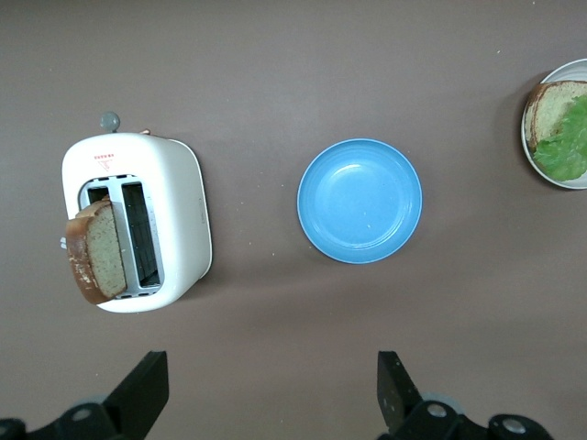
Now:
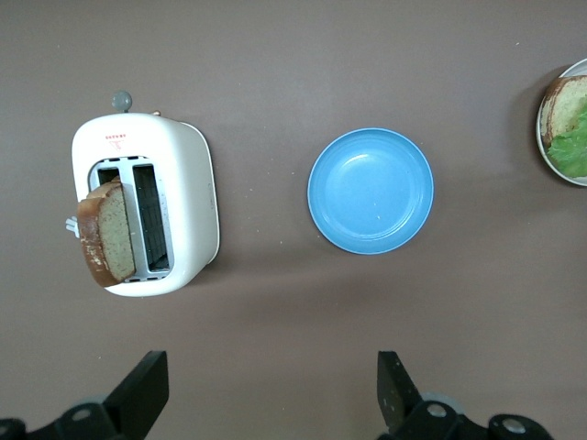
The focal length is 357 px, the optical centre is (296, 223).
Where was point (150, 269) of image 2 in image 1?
[142, 285]
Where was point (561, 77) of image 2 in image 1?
[543, 83]
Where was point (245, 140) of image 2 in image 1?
[234, 155]
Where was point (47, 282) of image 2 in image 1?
[43, 301]
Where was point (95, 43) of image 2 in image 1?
[86, 66]
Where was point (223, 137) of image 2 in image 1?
[213, 152]
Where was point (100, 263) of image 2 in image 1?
[89, 281]
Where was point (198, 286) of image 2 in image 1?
[192, 300]
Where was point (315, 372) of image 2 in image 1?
[312, 383]
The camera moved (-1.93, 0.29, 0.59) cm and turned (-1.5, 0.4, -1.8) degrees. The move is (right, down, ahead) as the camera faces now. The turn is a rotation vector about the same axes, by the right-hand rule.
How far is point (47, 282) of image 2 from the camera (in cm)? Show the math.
In image 1: (43, 301)
Lens distortion: small
Corrected for the turn = (43, 301) rotated by (1.5, -0.4, 1.8) degrees = (38, 284)
Shift in x = 38 - 47 = -9 px, too small to triangulate
Depth by eye ≈ 60.1 cm
